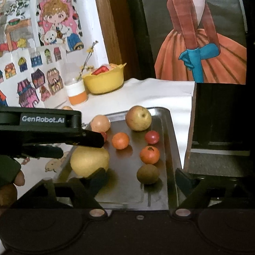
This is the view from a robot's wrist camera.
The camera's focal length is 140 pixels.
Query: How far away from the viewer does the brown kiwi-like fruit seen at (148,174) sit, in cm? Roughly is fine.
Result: 18
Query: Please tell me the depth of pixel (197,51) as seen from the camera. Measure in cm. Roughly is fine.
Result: 72
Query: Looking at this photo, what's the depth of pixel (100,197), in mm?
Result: 187
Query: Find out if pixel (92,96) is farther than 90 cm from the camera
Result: no
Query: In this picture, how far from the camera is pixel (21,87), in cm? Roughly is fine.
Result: 39
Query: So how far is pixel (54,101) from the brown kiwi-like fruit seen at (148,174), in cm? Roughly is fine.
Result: 51
